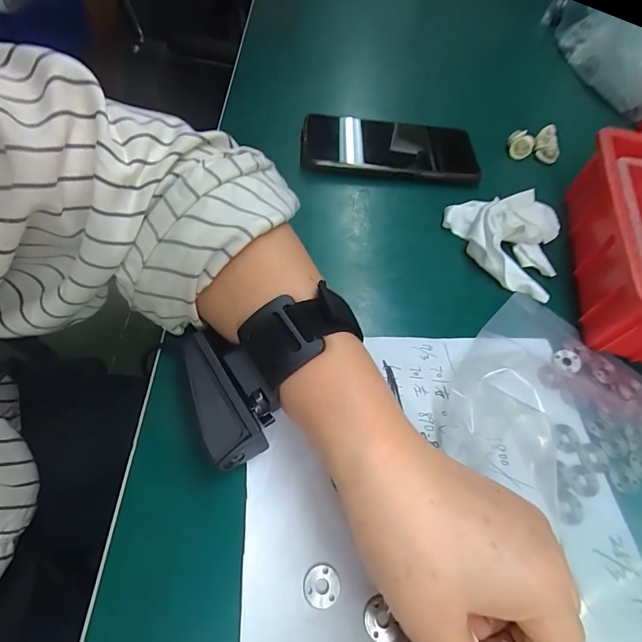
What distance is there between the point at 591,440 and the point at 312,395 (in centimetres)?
18.7

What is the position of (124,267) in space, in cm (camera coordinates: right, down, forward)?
(-10.8, -2.9, 20.8)

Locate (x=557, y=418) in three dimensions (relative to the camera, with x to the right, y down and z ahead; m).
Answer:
(0.150, 0.062, 0.238)

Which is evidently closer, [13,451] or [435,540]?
[435,540]

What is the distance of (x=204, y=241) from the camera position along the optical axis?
18.6 centimetres

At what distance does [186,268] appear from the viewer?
0.189 m

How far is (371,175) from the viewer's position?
1.139 feet

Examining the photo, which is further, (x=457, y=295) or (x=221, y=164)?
(x=457, y=295)

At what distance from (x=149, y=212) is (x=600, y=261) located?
12.18 inches

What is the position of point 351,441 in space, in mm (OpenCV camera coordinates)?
(12, 48, 152)

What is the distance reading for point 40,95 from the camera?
6.72 inches

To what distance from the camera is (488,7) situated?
0.727 metres

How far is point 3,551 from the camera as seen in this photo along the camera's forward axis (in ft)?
0.760

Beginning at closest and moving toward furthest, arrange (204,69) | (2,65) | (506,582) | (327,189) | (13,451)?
(506,582) < (2,65) < (13,451) < (327,189) < (204,69)

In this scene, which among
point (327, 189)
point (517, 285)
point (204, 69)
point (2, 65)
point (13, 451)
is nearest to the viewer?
point (2, 65)

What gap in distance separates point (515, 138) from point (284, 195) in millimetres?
286

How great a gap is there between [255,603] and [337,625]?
39mm

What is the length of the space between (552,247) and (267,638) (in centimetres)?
33.2

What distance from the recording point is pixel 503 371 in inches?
8.26

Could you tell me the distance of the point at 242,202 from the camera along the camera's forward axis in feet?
0.651

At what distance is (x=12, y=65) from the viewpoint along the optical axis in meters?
0.177

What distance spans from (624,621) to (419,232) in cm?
27.2

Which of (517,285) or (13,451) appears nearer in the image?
(13,451)
